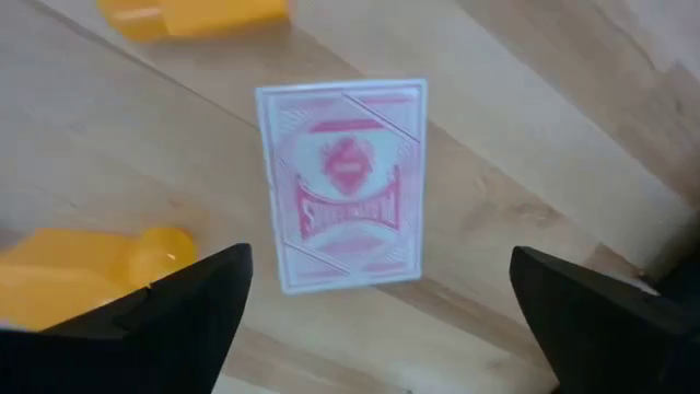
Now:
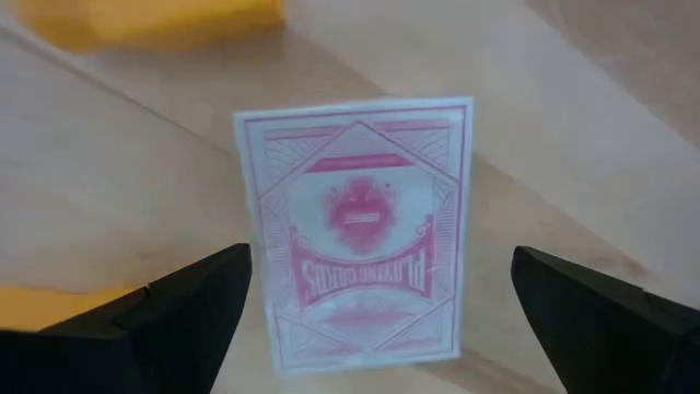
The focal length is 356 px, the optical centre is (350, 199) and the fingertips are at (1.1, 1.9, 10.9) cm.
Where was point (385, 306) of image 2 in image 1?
[365, 236]
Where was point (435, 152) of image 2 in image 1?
[400, 119]
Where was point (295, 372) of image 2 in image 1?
[297, 291]
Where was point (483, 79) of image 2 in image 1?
[434, 66]
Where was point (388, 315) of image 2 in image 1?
[368, 243]
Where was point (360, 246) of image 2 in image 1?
[346, 189]
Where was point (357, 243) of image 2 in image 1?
[344, 187]
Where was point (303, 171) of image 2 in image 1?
[305, 131]
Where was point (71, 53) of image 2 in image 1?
[131, 44]
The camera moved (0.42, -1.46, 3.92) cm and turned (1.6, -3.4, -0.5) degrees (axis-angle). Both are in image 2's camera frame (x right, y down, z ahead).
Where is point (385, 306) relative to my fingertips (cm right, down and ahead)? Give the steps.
In image 1: (365, 236)
Lens distortion: small
With the camera's turn undone = (365, 236) rotated by (-1.6, 3.4, 0.5) degrees = (386, 246)
Parallax in y = 246 - 306 = -60 px
Pixels from centre = 246 - 199 = 47 px
Depth = (focal length * move down - pixels from centre * move ahead) / parallax = (356 * (-1.46) - 47 * 3.92) / (-60) = (-519.76 - 184.24) / (-60) = -704 / (-60) = 11.7 cm
Right of the camera = (x - centre x) * depth / focal length = (385 - 350) * 11.7 / 356 = 1.2 cm
Down from the camera = (y - centre y) * depth / focal length = (306 - 199) * 11.7 / 356 = 3.5 cm
Offset = (right, down, depth) - fingertips = (1.2, 3.5, 11.7) - (1.1, 1.9, 10.9) = (0.1, 1.6, 0.8) cm
Between the fingers? no
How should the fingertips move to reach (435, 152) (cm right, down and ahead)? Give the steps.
In image 1: (400, 119)
Lens distortion: small
With the camera's turn undone = (400, 119) rotated by (-1.6, 3.4, 0.5) degrees = (422, 129)
Parallax in y = 129 - 152 = -23 px
Pixels from centre = 129 - 199 = -70 px
Depth = (focal length * move down - pixels from centre * move ahead) / parallax = (356 * (-1.46) - (-70) * 3.92) / (-23) = (-519.76 - (-274.4)) / (-23) = -245.36 / (-23) = 10.7 cm
Right of the camera = (x - centre x) * depth / focal length = (435 - 350) * 10.7 / 356 = 2.6 cm
Down from the camera = (y - centre y) * depth / focal length = (152 - 199) * 10.7 / 356 = -1.4 cm
Offset = (right, down, depth) - fingertips = (2.6, -1.4, 10.7) - (1.1, 1.9, 10.9) = (1.5, -3.3, -0.2) cm
Between the fingers? no
